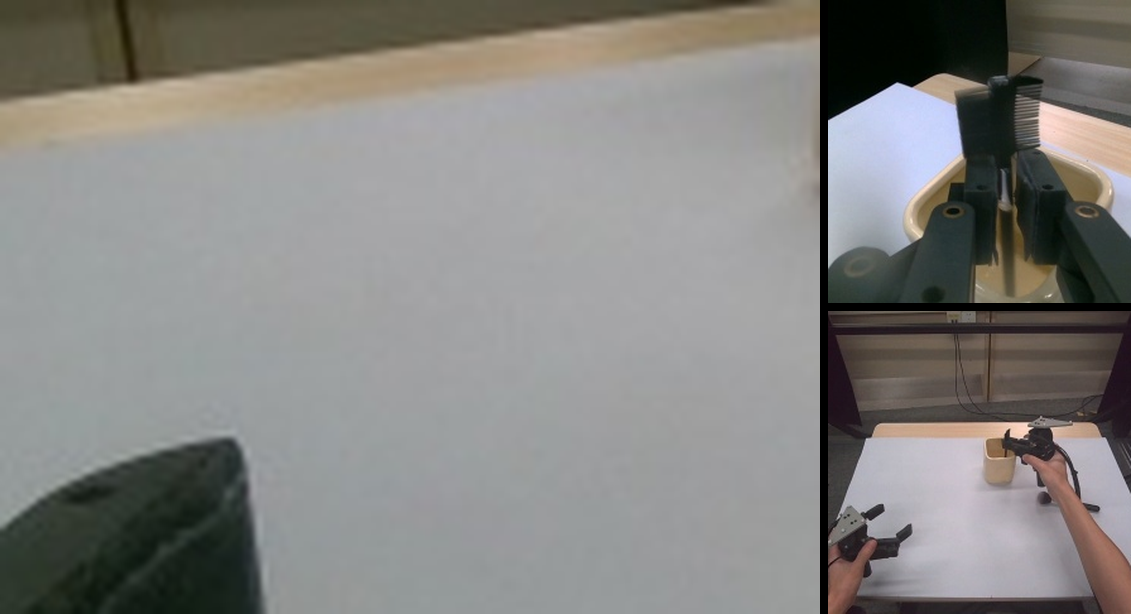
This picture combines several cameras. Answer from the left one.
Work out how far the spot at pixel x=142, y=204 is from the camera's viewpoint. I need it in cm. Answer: Looks like 39.5 cm.
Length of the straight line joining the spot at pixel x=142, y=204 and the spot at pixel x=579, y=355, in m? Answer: 0.140 m or so.
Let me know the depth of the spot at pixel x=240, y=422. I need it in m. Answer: Roughly 0.301 m from the viewpoint.
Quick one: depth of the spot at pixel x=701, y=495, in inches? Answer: That's 10.6 in.
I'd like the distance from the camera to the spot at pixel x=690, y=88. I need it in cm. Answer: Close to 47.1 cm.
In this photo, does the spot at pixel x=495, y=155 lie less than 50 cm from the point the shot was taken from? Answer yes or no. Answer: Yes.
